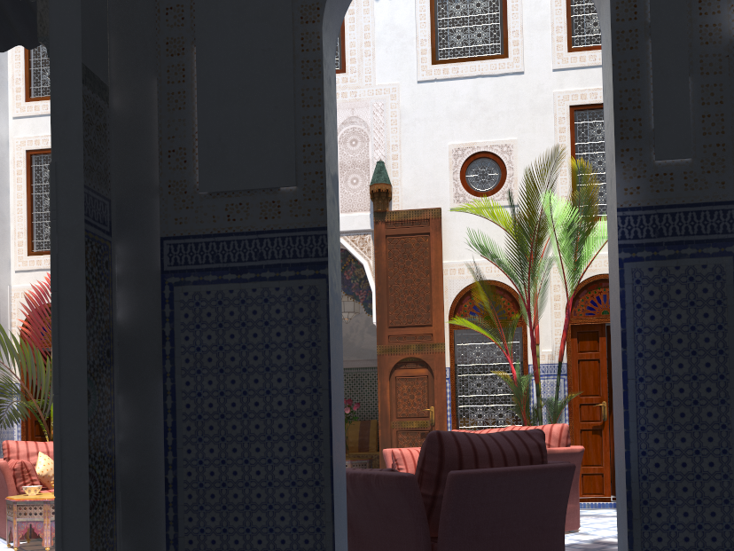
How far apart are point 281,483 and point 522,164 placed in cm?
523

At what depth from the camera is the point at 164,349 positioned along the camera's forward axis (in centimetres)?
201

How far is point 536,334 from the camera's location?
577 centimetres

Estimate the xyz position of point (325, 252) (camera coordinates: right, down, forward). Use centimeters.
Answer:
(-10, -6, 199)

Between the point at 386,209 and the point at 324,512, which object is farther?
the point at 386,209

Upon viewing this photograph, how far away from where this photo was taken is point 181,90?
6.99ft

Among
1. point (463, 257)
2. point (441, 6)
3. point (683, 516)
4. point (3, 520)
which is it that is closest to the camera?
point (683, 516)

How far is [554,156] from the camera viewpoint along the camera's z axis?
5.77 meters

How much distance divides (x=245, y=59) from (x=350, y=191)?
15.7 ft

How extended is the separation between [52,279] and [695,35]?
5.22 feet

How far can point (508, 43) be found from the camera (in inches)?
272

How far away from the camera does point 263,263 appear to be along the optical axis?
79.1 inches

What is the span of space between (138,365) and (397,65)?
547 cm

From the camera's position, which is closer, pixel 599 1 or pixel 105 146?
pixel 599 1

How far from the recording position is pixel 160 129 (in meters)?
2.12

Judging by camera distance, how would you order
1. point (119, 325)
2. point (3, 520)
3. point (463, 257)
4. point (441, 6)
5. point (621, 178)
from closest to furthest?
point (621, 178)
point (119, 325)
point (3, 520)
point (463, 257)
point (441, 6)

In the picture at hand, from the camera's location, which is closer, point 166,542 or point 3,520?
point 166,542

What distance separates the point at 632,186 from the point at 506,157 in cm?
492

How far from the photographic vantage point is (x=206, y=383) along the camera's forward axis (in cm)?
197

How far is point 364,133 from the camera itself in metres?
6.97

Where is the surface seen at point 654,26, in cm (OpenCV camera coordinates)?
(68, -58, 195)

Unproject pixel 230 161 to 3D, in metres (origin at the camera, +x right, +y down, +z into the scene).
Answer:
(-0.35, -0.28, 2.07)

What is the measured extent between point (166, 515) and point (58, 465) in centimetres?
35
